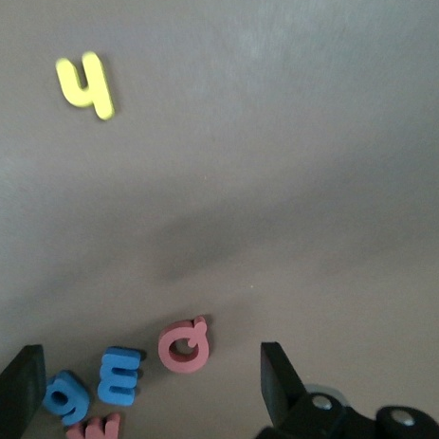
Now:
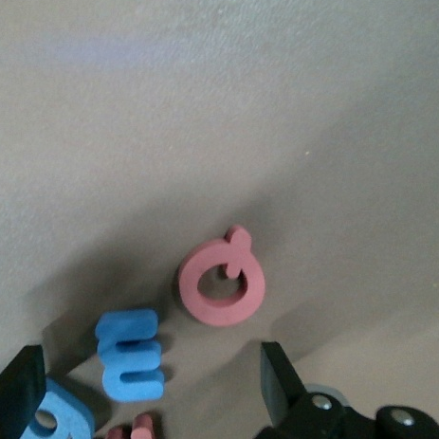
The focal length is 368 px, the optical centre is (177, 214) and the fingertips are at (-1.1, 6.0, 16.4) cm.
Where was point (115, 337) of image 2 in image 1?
[112, 364]
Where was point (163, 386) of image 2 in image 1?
[133, 399]
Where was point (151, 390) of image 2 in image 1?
[125, 399]
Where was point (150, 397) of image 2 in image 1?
[123, 404]
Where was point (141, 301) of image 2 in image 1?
[133, 346]
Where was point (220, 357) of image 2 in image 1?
[171, 390]
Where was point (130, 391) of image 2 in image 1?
[112, 397]
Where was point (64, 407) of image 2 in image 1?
[72, 391]
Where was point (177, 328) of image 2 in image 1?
[150, 367]
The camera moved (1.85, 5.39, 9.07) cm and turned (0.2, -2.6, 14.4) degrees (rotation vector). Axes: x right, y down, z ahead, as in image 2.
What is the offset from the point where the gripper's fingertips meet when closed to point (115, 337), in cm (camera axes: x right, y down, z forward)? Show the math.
In image 1: (112, 364)
Lens distortion: small
Corrected for the turn = (112, 364) rotated by (-0.2, 2.6, -14.4) degrees = (168, 374)
Parallax in x = 168 − 115 = 53 px
Pixels from centre = 168 − 177 = -9 px
Depth = (focal length × move right − pixels from centre × move ahead) ÷ parallax = (368 × 1.85 − (-9) × 9.07) ÷ 53 = (680.8 − (-81.63)) ÷ 53 = 762.43 ÷ 53 = 14.4 cm
Right of the camera = (x − centre x) × depth ÷ focal length = (115 − 177) × 14.4 ÷ 368 = -2.4 cm
Down from the camera = (y − centre y) × depth ÷ focal length = (337 − 214) × 14.4 ÷ 368 = 4.8 cm
Offset = (right, down, depth) − fingertips = (-2.4, 4.8, 14.4) − (-1.1, 6.0, 16.4) = (-1.3, -1.2, -2.0) cm
Would closing now pinch that exact spot? maybe
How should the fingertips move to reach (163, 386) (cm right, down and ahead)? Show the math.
In image 1: (133, 399)
Lens distortion: small
Corrected for the turn = (133, 399) rotated by (-0.2, 2.6, -14.4) degrees = (197, 403)
Parallax in x = 197 − 163 = 34 px
Pixels from centre = 197 − 177 = 20 px
Depth = (focal length × move right − pixels from centre × move ahead) ÷ parallax = (368 × 1.85 − 20 × 9.07) ÷ 34 = (680.8 − 181.4) ÷ 34 = 499.4 ÷ 34 = 14.7 cm
Right of the camera = (x − centre x) × depth ÷ focal length = (163 − 177) × 14.7 ÷ 368 = -0.6 cm
Down from the camera = (y − centre y) × depth ÷ focal length = (386 − 214) × 14.7 ÷ 368 = 6.9 cm
Offset = (right, down, depth) − fingertips = (-0.6, 6.9, 14.7) − (-1.1, 6.0, 16.4) = (0.5, 0.9, -1.7) cm
Would closing now pinch that exact spot? yes
